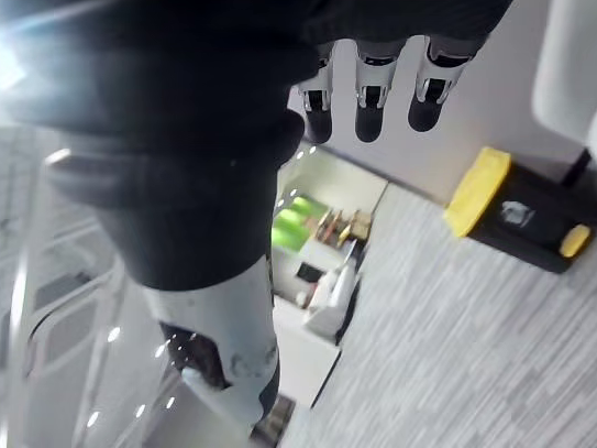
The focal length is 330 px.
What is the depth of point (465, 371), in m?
1.499
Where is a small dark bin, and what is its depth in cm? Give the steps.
Pixel: (505, 206)
Endpoints: (504, 251), (544, 177)
Size in the image = sqrt((544 - 504)^2 + (251 - 177)^2) = 84 px
Real size ≈ 29.0 cm
Depth = focal length * real size / size in the image = 330 * 29.0 / 84 = 113.9 cm
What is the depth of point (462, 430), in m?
1.316
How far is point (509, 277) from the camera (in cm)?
151.5
